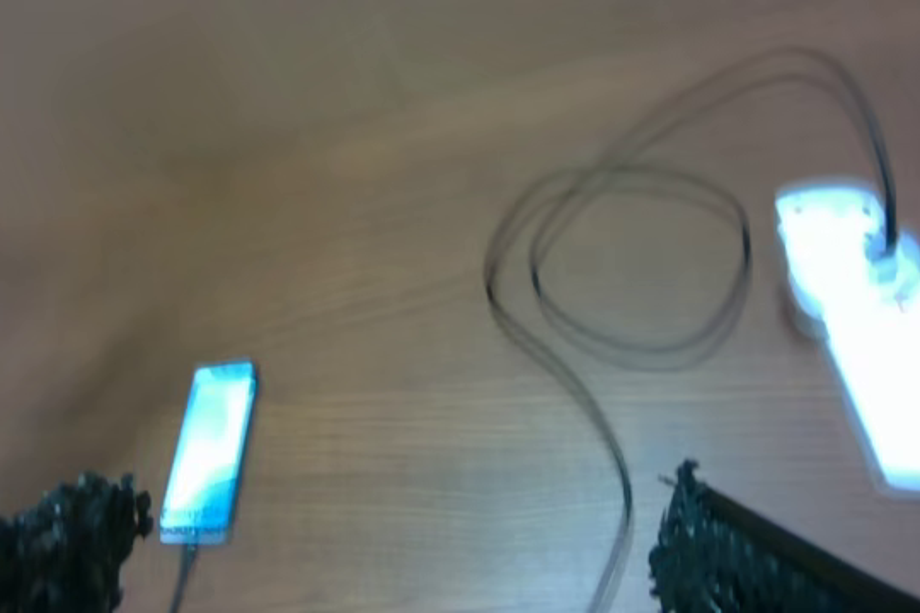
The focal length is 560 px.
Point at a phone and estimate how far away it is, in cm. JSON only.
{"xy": [207, 469], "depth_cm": 51.2}
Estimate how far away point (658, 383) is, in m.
0.41
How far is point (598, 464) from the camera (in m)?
0.40
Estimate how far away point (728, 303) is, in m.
0.42
